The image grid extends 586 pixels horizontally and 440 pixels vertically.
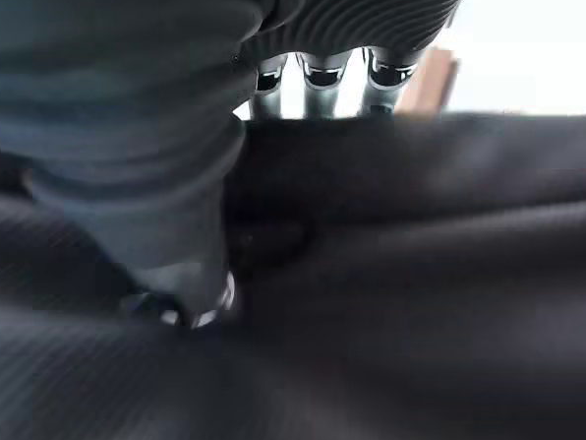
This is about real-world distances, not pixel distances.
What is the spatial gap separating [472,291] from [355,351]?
3.8 centimetres

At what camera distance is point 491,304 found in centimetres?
8.6

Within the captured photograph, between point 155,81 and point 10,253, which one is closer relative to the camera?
point 155,81

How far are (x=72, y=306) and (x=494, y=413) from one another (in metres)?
0.095

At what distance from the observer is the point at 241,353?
0.223ft

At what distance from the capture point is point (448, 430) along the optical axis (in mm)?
71

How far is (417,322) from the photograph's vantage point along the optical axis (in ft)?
0.269

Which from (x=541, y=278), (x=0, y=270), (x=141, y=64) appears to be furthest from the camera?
(x=541, y=278)

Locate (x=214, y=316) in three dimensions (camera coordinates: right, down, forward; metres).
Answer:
(-0.019, 0.023, 0.072)

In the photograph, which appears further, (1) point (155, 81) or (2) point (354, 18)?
(2) point (354, 18)

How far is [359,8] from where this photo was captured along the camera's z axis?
0.067 m

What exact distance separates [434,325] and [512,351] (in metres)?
0.020

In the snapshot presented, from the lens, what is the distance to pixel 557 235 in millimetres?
95

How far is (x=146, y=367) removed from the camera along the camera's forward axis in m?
0.058

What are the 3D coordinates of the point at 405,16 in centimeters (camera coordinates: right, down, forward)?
(2.4, -4.4, 7.0)

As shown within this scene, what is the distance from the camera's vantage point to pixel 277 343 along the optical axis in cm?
7.2

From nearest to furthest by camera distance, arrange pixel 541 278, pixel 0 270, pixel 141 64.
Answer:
pixel 141 64
pixel 0 270
pixel 541 278

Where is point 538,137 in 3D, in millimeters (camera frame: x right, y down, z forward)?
(76, -25, 102)

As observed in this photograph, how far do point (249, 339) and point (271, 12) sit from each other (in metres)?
0.070

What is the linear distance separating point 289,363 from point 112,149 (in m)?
0.057

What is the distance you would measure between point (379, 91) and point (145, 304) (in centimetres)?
10.6

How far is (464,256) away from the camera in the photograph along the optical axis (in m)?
0.092

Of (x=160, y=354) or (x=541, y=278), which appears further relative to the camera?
(x=541, y=278)
